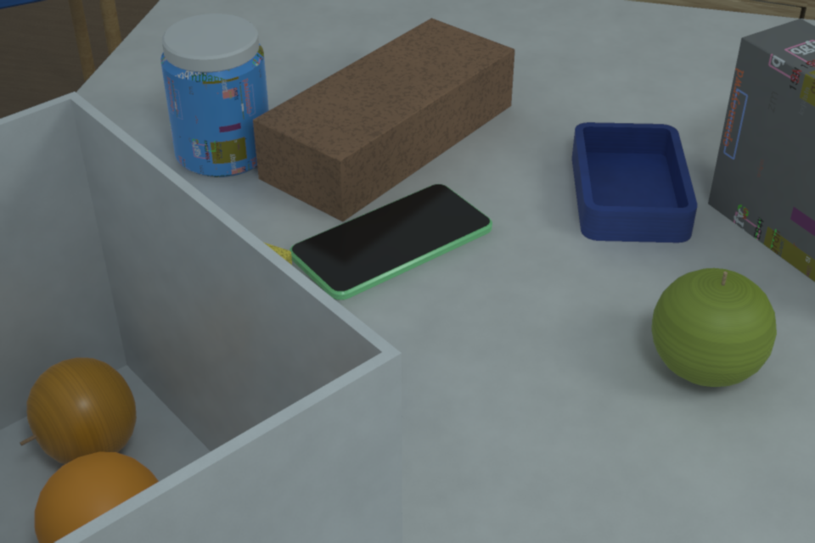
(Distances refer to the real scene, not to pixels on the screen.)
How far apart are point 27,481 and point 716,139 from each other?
66.3 cm

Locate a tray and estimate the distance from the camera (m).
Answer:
(632, 181), 0.995 m

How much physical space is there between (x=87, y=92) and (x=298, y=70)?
20.5 centimetres

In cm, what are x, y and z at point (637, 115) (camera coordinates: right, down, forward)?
(21.6, -14.6, 108.5)

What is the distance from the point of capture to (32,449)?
2.484 feet

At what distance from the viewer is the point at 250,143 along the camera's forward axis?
3.253ft

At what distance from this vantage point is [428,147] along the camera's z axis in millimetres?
1011

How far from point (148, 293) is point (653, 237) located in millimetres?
419

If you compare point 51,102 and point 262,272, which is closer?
point 262,272

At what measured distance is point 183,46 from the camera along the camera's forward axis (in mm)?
944

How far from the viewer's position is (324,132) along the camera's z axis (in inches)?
37.32

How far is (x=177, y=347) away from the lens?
0.720 metres

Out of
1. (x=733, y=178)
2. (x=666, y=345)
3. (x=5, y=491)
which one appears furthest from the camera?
(x=733, y=178)

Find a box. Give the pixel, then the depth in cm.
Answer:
(383, 117), 96.6 cm

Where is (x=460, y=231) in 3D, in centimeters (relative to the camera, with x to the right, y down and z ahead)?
(4.3, -3.3, 93.2)

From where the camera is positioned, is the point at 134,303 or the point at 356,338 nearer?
the point at 356,338

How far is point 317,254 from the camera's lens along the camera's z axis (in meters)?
0.908

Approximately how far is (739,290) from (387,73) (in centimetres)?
39.6

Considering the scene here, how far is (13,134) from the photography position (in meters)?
0.668
